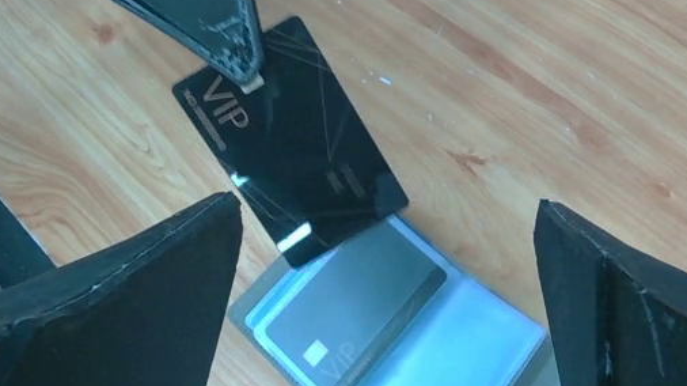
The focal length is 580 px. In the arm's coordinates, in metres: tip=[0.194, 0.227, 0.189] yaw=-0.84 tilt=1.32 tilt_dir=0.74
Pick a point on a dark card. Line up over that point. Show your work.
Dark card: at (288, 136)
Spot straight below the gripper: (418, 312)
Error right in the image ~ -0.041 m
Error up in the image ~ 0.045 m
Image right, in the arm's axes = (cos(yaw), sin(yaw)) = (cos(-0.84), sin(-0.84)) = (0.667, -0.745)
Image up, in the arm's axes = (-sin(yaw), cos(yaw)) = (0.745, 0.667)
Move = error right * image right + error up * image up = -0.041 * (0.667, -0.745) + 0.045 * (0.745, 0.667) = (0.006, 0.061) m
New position = tip + move = (0.194, 0.227) + (0.006, 0.061) = (0.200, 0.288) m
Length of the move = sqrt(0.006**2 + 0.061**2) = 0.061 m
Already lined up (within 0.02 m)? 0.061 >= 0.02, so no
